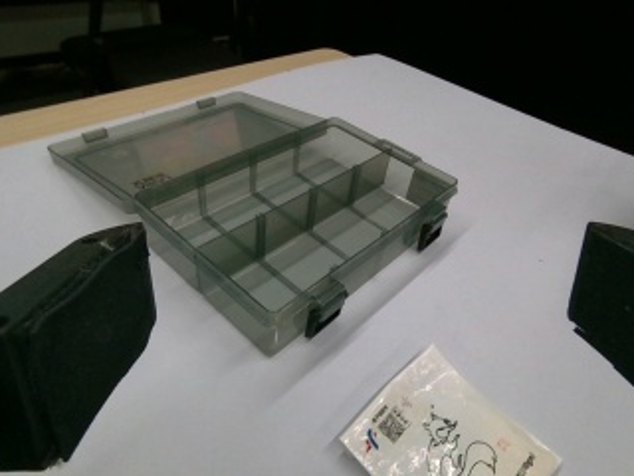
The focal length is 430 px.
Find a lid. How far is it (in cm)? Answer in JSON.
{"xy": [125, 157], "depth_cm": 35.1}
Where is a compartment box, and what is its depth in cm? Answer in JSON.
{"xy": [284, 221], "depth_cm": 29.3}
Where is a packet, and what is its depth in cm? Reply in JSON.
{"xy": [428, 431], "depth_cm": 21.7}
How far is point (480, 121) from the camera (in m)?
0.53
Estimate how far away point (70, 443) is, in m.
0.06
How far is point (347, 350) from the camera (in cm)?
24.8
